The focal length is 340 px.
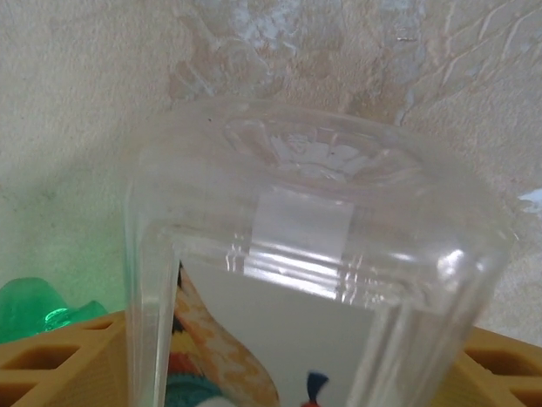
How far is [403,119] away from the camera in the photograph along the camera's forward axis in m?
0.10

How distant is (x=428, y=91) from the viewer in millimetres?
94

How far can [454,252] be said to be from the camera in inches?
4.11

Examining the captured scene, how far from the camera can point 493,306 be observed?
109 millimetres

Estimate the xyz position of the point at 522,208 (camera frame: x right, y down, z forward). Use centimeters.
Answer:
(7.3, 0.2, 9.9)

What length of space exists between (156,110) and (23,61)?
4.8 cm

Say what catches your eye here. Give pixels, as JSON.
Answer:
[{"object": "clear bottle", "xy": [315, 213]}]

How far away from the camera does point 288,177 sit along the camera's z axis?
0.11 m

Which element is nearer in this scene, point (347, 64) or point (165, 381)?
point (165, 381)

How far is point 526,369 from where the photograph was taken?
66 millimetres

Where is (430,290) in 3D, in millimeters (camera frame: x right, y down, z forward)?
(48, 26, 104)

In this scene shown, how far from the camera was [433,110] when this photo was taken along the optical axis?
3.74 inches

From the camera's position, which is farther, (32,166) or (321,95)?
(32,166)

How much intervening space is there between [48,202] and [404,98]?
0.415ft

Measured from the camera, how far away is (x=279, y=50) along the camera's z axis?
97mm

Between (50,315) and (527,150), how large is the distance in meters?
0.15

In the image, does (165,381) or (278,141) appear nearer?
(165,381)
